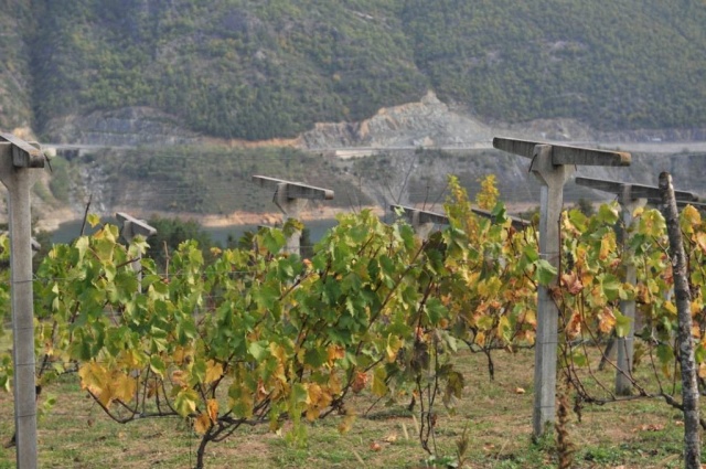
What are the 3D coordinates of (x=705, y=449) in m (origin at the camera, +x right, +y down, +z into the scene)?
(1.96, 1.20, 6.23)

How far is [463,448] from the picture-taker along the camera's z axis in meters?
3.28

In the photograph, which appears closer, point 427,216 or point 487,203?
point 427,216

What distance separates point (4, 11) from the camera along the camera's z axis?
72438 mm

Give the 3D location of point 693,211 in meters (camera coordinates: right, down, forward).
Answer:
(2.17, -0.15, 7.14)

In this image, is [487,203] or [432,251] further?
[487,203]

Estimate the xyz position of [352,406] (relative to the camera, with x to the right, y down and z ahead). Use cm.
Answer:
(0, 128, 834)

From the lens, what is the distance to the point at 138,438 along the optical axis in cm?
745

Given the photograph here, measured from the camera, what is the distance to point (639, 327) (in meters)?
10.4

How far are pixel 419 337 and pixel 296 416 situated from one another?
80 cm

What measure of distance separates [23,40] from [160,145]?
18.0 metres

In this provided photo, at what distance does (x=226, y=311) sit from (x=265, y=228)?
52 cm

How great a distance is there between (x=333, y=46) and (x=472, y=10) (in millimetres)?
10671

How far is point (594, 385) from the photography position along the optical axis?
30.4 ft

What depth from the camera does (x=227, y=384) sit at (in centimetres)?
975

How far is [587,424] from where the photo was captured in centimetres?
725

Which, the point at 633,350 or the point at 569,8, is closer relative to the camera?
the point at 633,350

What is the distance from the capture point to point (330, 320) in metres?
5.69

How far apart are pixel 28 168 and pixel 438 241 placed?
205cm

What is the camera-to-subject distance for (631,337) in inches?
341

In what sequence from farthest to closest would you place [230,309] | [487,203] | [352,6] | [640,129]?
1. [352,6]
2. [640,129]
3. [487,203]
4. [230,309]

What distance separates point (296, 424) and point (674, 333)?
3.40 meters

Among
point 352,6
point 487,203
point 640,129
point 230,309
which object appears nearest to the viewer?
point 230,309
